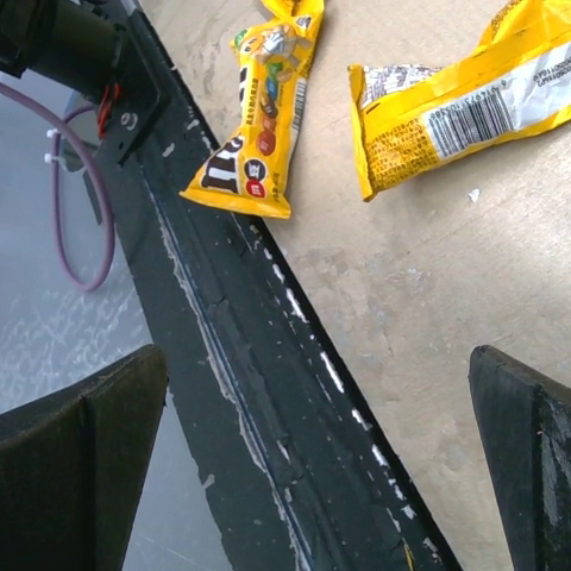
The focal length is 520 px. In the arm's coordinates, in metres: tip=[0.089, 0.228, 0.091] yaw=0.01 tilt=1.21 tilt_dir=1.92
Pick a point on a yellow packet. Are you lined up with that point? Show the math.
Yellow packet: at (238, 183)
Going straight down, the gripper lands at: (457, 359)
Error right in the picture ≈ -0.107 m
Error up in the picture ≈ 0.096 m
Picture right, in the arm's axes = (cos(yaw), sin(yaw)) = (cos(0.01), sin(0.01)) = (1.000, 0.010)
Picture up, in the arm's axes = (-sin(yaw), cos(yaw)) = (-0.010, 1.000)
Move = error right · picture right + error up · picture up = -0.107 · (1.000, 0.010) + 0.096 · (-0.010, 1.000) = (-0.108, 0.095) m
Target = tip + move = (0.089, 0.228) + (-0.108, 0.095) = (-0.019, 0.323) m
Distance to move = √((-0.108)² + 0.095²) = 0.144 m
Lined up (within 0.02 m)? 0.144 ≥ 0.02, so no
